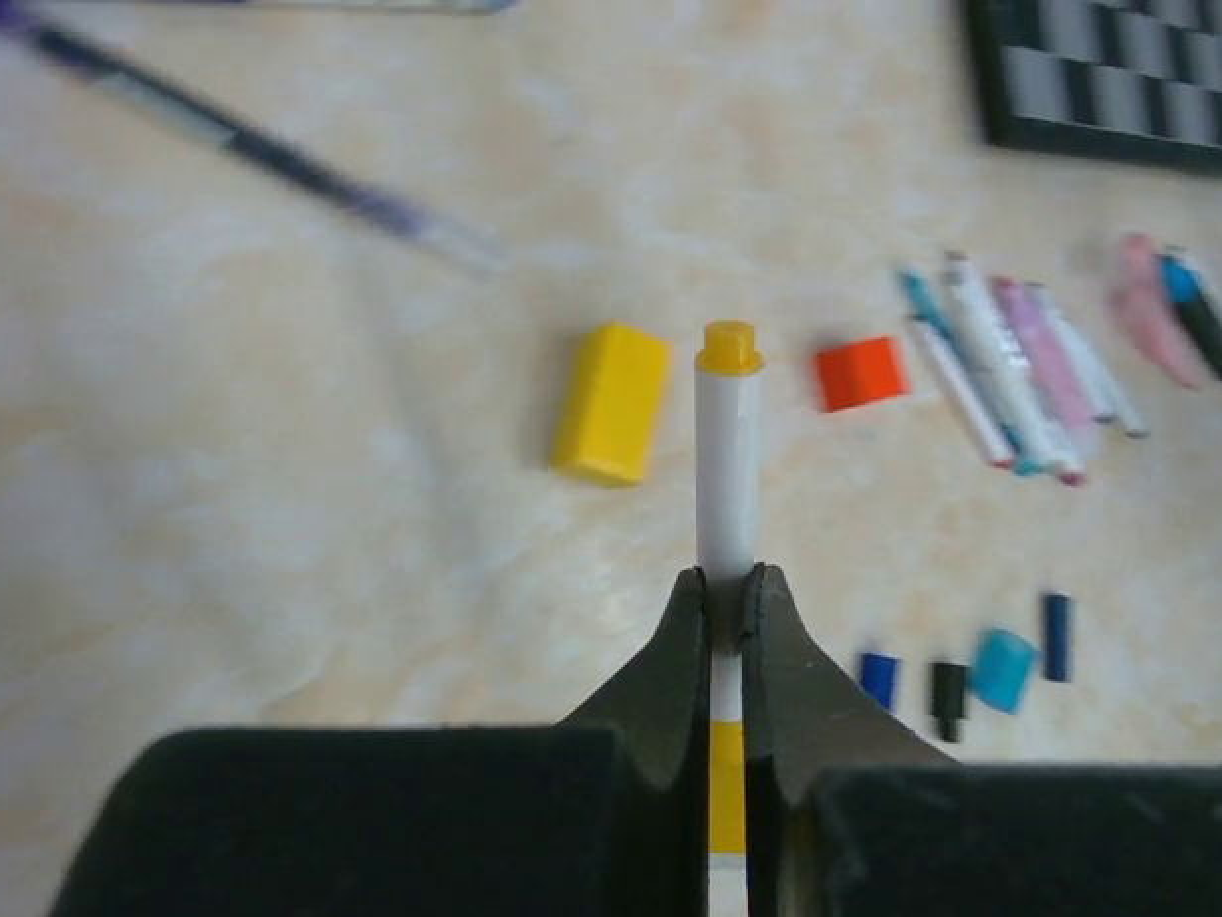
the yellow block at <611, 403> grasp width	31 mm
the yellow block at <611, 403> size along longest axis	52 mm
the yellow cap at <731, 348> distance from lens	119 mm
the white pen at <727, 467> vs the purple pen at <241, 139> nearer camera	The white pen
